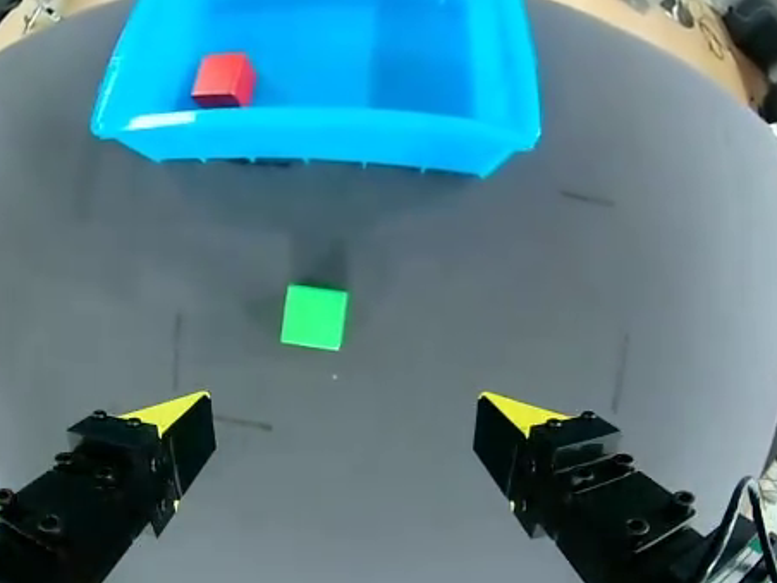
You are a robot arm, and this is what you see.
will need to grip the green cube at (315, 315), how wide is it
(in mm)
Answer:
~31 millimetres
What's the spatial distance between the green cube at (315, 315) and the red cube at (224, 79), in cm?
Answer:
~14.8 centimetres
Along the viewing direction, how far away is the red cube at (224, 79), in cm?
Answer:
~18.5 centimetres
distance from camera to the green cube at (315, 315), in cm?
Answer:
~17.9 centimetres
